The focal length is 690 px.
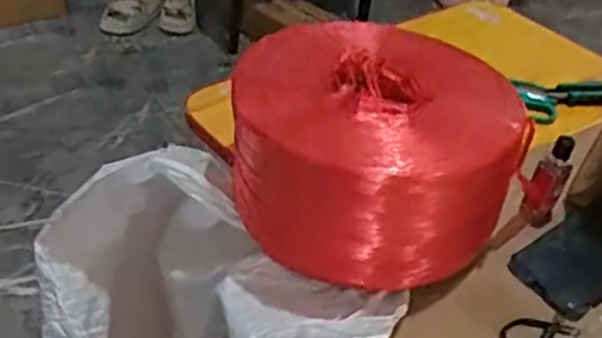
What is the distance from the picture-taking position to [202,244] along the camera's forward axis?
2.364 ft

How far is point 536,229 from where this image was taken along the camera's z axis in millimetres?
685

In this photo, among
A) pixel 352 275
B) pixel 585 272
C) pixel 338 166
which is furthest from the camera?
pixel 585 272

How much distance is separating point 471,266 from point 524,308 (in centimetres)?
5.7

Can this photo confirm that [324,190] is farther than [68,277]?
No

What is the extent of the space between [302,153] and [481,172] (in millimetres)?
144

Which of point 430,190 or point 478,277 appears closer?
point 430,190

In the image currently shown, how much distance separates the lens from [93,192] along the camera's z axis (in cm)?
63.2

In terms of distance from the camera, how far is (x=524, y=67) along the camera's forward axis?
3.244 feet

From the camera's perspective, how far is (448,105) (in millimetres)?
600

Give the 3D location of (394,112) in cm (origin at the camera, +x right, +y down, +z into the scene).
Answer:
(8.0, -4.8, 59.0)

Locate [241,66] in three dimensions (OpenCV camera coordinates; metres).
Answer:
(-0.057, -0.098, 0.658)

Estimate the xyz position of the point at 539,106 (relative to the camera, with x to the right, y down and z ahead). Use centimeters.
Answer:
(29.7, -7.7, 86.0)

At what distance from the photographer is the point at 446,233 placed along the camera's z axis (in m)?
0.572

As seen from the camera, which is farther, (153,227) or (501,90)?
(153,227)

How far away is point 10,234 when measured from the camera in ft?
4.763

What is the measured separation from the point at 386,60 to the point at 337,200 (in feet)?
0.608

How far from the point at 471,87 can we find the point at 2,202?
3.961ft

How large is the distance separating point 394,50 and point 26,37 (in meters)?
1.540

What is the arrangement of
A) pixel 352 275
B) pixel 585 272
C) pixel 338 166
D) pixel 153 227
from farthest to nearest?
1. pixel 153 227
2. pixel 585 272
3. pixel 352 275
4. pixel 338 166

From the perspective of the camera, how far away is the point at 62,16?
1.899m

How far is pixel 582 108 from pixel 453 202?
460 mm

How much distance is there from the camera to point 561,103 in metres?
0.909
